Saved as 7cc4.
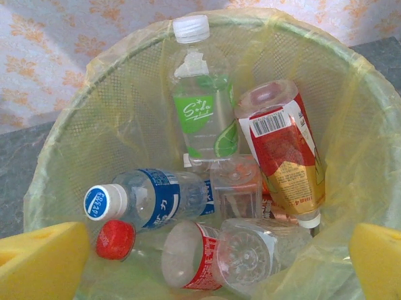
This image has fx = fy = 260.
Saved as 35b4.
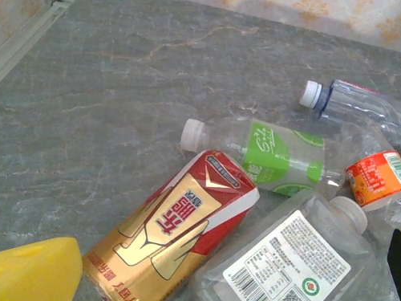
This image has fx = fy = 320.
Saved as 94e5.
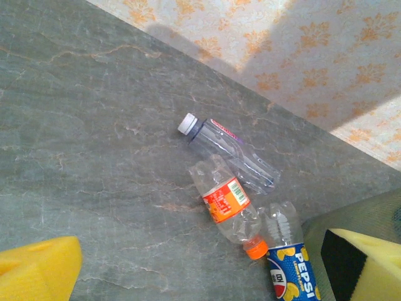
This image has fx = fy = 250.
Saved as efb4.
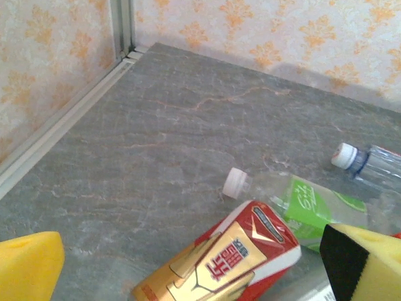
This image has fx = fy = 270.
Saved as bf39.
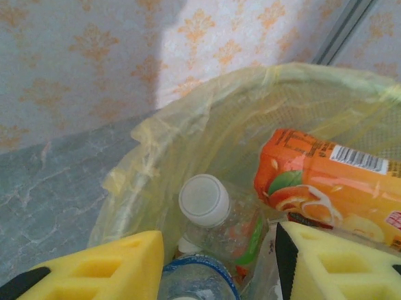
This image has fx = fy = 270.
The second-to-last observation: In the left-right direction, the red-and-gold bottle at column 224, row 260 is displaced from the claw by 0.027 m to the right.
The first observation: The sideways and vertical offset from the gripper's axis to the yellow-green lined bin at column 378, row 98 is 0.106 m to the right and 0.019 m up.
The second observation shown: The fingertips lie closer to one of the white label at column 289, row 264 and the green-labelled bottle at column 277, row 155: the white label.
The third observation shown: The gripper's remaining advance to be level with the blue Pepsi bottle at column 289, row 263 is 0.166 m.
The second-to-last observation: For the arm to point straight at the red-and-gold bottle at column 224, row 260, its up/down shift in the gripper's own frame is 0.102 m down.
